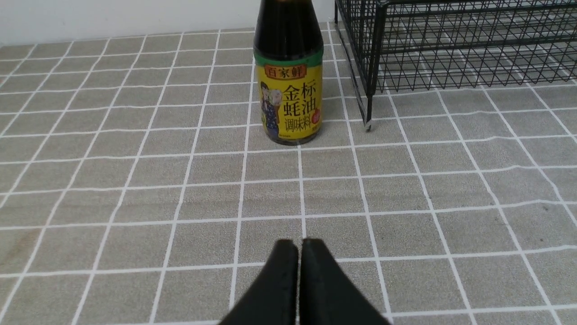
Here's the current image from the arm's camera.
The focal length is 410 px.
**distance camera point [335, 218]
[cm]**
Roughly 30.8 cm

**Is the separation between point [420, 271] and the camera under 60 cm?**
Yes

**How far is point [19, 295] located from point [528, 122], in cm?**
Roughly 43.8 cm

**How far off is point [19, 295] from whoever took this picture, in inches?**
Roughly 10.5 in

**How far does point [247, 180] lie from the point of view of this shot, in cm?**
Roughly 34.1 cm

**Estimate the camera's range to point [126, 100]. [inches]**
Roughly 17.1 in

